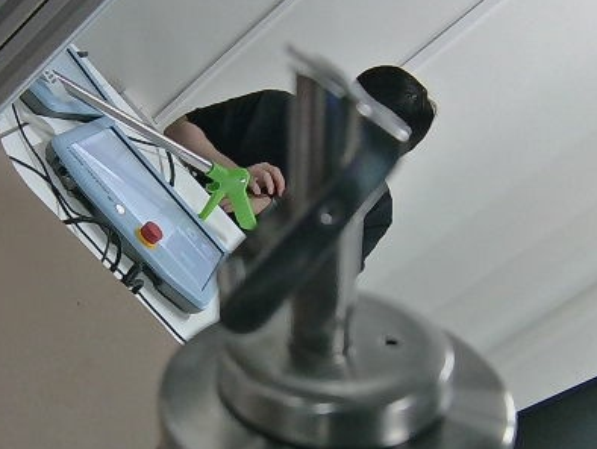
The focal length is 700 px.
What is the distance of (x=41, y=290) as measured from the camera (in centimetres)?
52.1

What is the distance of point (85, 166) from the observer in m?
0.89

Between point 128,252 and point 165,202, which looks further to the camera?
point 165,202

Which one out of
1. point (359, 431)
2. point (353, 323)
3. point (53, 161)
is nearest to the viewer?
point (359, 431)

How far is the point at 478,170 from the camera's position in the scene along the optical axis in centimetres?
254.2

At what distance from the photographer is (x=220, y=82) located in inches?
96.51

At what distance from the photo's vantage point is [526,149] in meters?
2.51

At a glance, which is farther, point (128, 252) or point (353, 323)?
point (128, 252)

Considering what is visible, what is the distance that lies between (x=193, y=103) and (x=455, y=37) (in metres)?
0.91

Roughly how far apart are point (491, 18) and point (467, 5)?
94 mm

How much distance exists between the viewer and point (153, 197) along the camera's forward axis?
101.5cm

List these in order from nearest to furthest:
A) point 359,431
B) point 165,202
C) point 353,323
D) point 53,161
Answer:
1. point 359,431
2. point 353,323
3. point 53,161
4. point 165,202

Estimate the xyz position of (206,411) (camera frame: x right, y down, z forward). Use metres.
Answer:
(-0.025, 0.051, 0.188)

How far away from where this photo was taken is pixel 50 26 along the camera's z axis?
1.726ft

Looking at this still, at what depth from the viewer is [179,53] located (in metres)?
2.42

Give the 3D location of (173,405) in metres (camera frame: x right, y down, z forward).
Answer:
(-0.035, 0.051, 0.194)

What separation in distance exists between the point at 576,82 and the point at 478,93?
32.0cm

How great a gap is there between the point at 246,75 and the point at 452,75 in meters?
0.70

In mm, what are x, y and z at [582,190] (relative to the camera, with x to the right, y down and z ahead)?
(995, -117, 2549)

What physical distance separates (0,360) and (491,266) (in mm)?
2389

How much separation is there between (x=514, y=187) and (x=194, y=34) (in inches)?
48.89

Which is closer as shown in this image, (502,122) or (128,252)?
(128,252)

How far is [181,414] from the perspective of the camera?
0.19 meters
